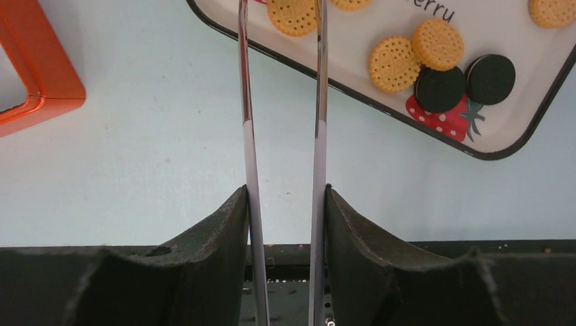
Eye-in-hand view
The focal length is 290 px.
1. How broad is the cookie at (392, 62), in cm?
It's about 4.4 centimetres across.
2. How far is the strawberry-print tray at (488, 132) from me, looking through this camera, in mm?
Close to 294 millimetres.
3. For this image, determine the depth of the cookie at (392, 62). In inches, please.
Close to 10.2 inches.
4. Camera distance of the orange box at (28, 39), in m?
That's 0.209 metres.
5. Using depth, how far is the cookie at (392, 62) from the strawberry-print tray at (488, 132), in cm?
Estimated: 12.9 centimetres.
